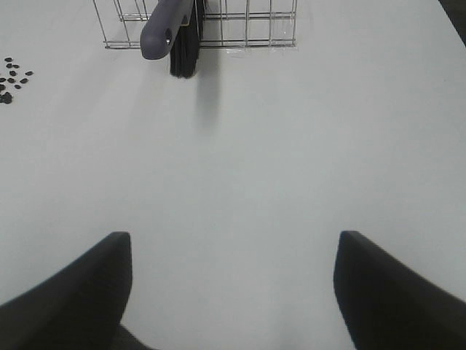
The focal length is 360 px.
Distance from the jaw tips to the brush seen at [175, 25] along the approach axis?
12.4 inches more.
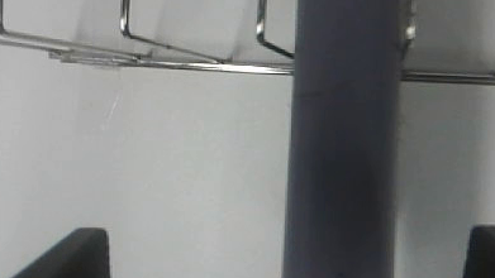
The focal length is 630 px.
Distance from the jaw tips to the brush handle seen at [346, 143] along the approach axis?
2.0 inches more.
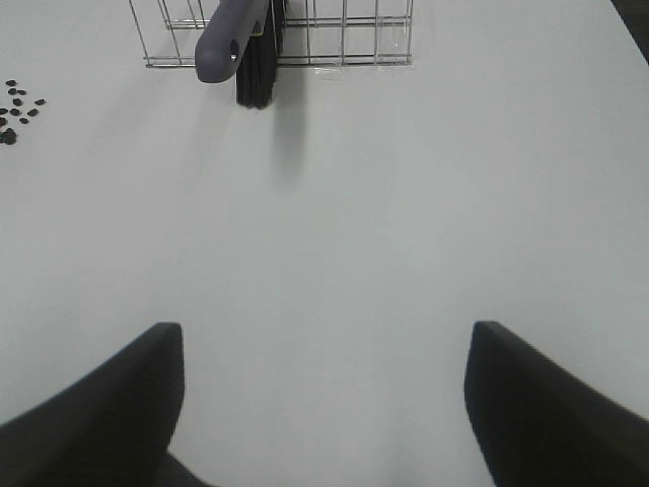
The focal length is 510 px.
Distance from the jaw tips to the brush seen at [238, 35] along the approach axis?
11.8 inches more.
